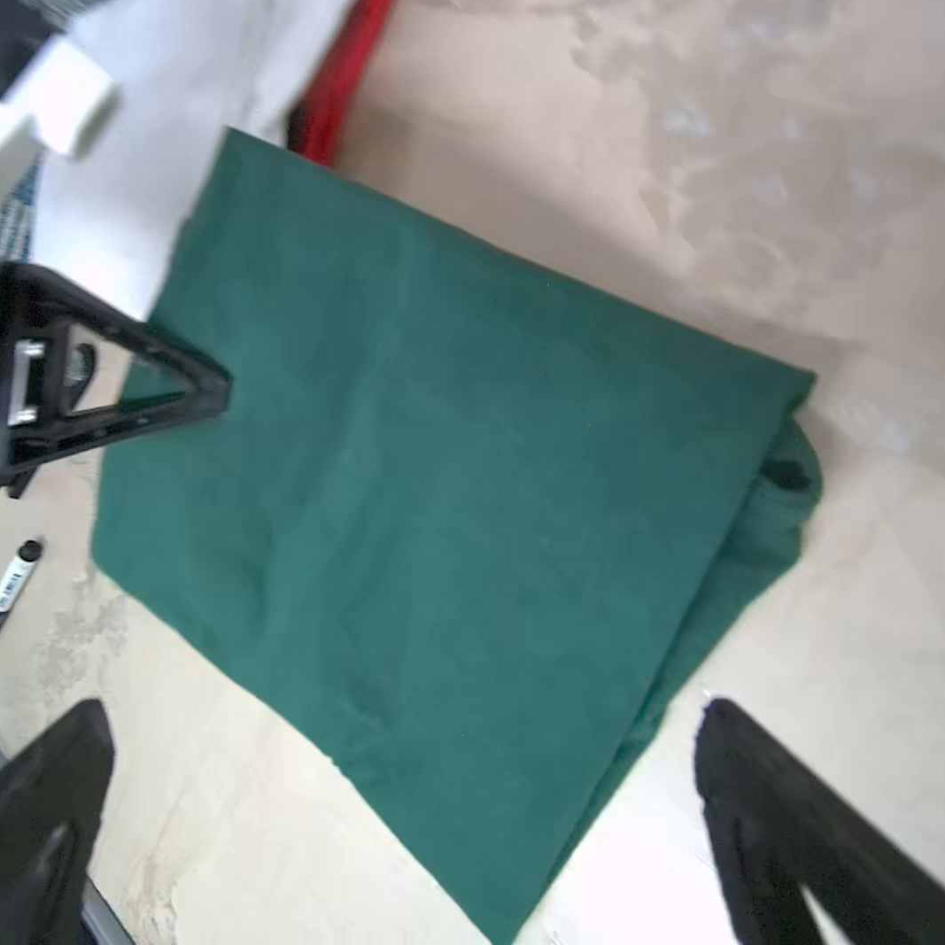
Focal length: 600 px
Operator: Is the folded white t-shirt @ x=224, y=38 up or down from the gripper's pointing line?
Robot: It's up in the gripper's frame.
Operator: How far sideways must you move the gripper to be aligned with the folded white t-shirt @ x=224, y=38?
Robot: 9.3 centimeters to the left, more or less.
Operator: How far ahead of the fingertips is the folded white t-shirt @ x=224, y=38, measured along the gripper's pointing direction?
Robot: 31.5 centimeters more.
